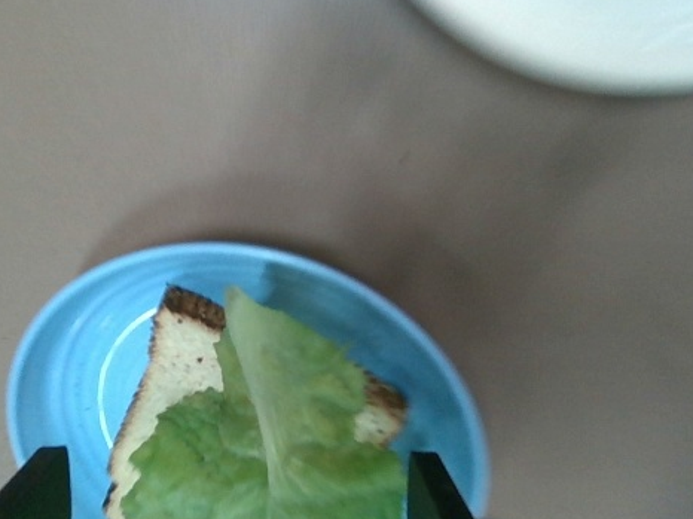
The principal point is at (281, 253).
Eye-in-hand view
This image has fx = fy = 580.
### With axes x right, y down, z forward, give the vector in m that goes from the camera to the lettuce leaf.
(-0.009, 0.097, 0.229)

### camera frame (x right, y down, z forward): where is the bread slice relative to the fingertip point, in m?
(-0.027, -0.033, 0.063)

